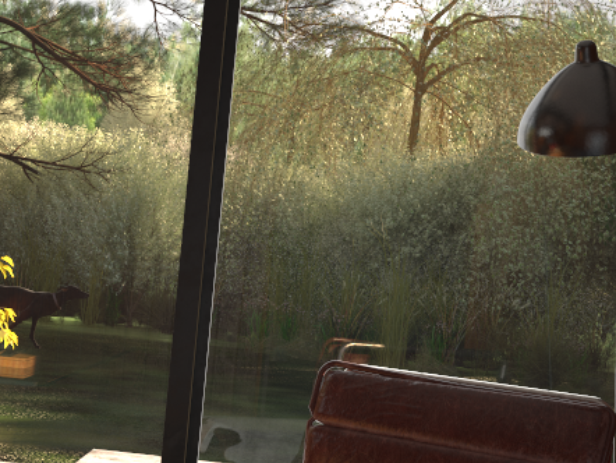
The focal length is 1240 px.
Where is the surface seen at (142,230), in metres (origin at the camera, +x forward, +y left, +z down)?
(2.87, 0.39, 0.00)

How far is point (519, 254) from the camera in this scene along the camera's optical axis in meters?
2.90

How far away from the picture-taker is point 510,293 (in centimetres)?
290

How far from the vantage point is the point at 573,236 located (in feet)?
9.51

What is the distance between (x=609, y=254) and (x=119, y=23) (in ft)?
4.12

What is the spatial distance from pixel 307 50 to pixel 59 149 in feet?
2.07

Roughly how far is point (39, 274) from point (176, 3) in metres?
0.71

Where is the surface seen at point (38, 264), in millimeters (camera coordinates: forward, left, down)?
(2873, 635, 77)

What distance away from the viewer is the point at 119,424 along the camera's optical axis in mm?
2859

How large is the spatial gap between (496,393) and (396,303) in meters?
0.64

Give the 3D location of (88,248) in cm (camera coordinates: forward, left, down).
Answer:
(287, 52, 4)

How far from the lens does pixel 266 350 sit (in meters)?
2.90

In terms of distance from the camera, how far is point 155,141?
2.88 m

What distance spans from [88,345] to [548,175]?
1138 mm

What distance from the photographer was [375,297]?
2.90m

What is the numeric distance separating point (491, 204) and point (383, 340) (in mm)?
402

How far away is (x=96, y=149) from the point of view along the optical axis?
2879 mm

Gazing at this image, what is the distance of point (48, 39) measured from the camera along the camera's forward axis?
2.89 m
